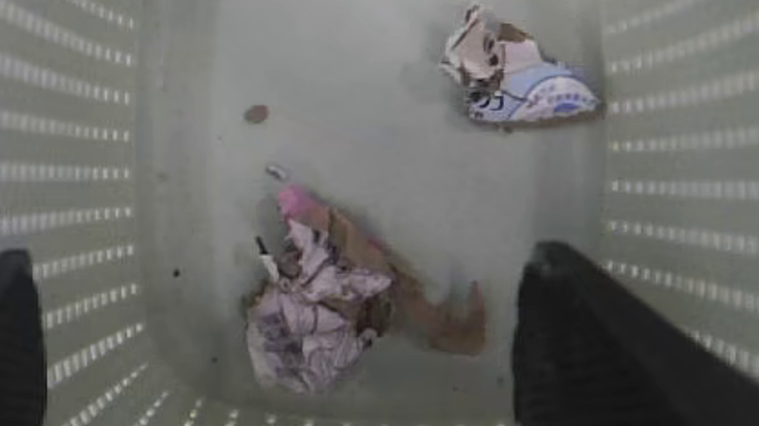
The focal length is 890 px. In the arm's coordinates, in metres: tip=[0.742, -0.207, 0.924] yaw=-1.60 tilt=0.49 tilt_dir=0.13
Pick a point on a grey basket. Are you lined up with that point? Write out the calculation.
Grey basket: pixel (62, 46)
Going straight down, the gripper lands at: (302, 210)
Offset right in the picture ~ -0.055 m
Offset up in the picture ~ 0.040 m
Picture right, in the arm's axes = (cos(yaw), sin(yaw)) = (cos(-1.60), sin(-1.60)) = (-0.029, -1.000)
Picture up, in the arm's axes = (-sin(yaw), cos(yaw)) = (1.000, -0.029)
Move = offset right * picture right + offset up * picture up = -0.055 * (-0.029, -1.000) + 0.040 * (1.000, -0.029) = (0.042, 0.054) m
Goal = tip + move = (0.742, -0.207) + (0.042, 0.054) = (0.784, -0.153) m
Distance to move = sqrt(0.042**2 + 0.054**2) = 0.068 m
Lined up (within 0.02 m)? 0.068 >= 0.02, so no
